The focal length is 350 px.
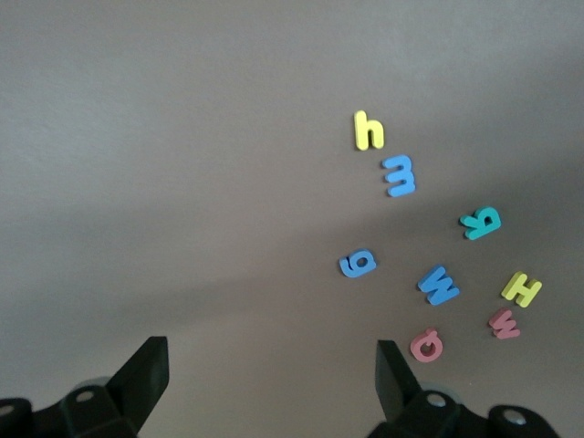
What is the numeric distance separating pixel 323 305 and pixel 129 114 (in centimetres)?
25.5

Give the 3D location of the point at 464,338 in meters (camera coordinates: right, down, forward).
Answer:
(0.188, 0.127, 0.388)

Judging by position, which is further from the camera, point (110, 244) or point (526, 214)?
point (526, 214)

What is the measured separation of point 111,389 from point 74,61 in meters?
0.284

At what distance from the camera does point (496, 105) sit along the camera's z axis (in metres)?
0.325

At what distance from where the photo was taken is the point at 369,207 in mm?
341

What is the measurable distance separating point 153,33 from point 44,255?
226 mm

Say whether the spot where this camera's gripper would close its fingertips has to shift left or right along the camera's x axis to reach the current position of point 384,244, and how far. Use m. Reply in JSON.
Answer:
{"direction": "right", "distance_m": 0.100}

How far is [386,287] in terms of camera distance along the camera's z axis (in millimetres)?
365

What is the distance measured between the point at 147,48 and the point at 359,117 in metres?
0.188

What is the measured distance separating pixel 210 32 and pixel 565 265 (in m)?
0.421

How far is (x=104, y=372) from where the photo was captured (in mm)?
365

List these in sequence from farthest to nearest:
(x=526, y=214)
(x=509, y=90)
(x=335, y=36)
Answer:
1. (x=526, y=214)
2. (x=509, y=90)
3. (x=335, y=36)

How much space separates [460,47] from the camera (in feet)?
1.014

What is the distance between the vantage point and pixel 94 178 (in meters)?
0.315

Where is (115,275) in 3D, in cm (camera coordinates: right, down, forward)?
(-17.3, 5.0, 33.9)

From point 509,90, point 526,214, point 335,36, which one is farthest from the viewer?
point 526,214

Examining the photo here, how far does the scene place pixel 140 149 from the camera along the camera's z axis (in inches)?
12.26

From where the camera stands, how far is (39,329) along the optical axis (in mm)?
348

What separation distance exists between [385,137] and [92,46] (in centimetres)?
26.1

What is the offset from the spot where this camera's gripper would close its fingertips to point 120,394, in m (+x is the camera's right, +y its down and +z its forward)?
(-0.046, -0.006, -0.050)

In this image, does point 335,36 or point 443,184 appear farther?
point 443,184

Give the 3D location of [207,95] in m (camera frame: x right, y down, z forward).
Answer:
(-0.075, -0.110, 0.304)

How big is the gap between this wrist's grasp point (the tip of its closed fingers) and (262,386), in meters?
0.249

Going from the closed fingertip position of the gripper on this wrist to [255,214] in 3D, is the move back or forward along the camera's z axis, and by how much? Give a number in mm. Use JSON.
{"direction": "forward", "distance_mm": 170}

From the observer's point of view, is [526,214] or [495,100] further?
[526,214]

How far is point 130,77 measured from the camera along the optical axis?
29.6 cm
